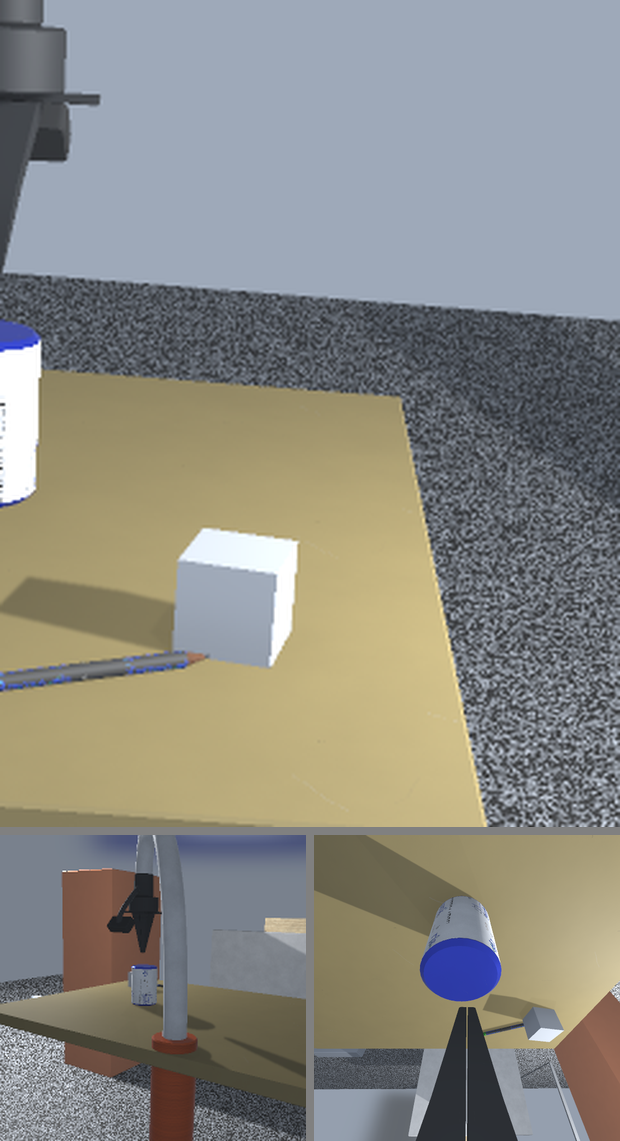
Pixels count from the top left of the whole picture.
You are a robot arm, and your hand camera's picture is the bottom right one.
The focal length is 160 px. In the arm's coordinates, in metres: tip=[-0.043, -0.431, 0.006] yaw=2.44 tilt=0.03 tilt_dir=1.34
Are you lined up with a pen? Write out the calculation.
Pen: at (503, 1029)
Going straight down, the gripper lands at: (466, 975)
Gap right in the picture ≈ 0.101 m
Gap up in the picture ≈ -0.273 m
Picture right, in the arm's axes = (cos(yaw), sin(yaw)) = (cos(2.44), sin(2.44)) = (-0.764, 0.645)
Picture up, in the arm's axes = (-sin(yaw), cos(yaw)) = (-0.645, -0.764)
Move = gap right × picture right + gap up × picture up = 0.101 × (-0.764, 0.645) + (-0.273) × (-0.645, -0.764) = (0.099, 0.274) m
New position = tip + move = (-0.043, -0.431) + (0.099, 0.274) = (0.056, -0.157) m
Distance to move = √(0.099² + 0.274²) = 0.291 m
Lined up (within 0.02 m)? 0.291 ≥ 0.02, so no
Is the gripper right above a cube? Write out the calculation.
Cube: at (542, 1024)
Going straight down, the gripper lands at: (466, 975)
Gap right in the picture ≈ 0.157 m
Gap up in the picture ≈ -0.188 m
Picture right, in the arm's axes = (cos(yaw), sin(yaw)) = (cos(2.44), sin(2.44)) = (-0.764, 0.645)
Picture up, in the arm's axes = (-sin(yaw), cos(yaw)) = (-0.645, -0.764)
Move = gap right × picture right + gap up × picture up = 0.157 × (-0.764, 0.645) + (-0.188) × (-0.645, -0.764) = (0.001, 0.245) m
New position = tip + move = (-0.043, -0.431) + (0.001, 0.245) = (-0.042, -0.186) m
Distance to move = √(0.001² + 0.245²) = 0.245 m
Lined up (within 0.02 m)? 0.245 ≥ 0.02, so no
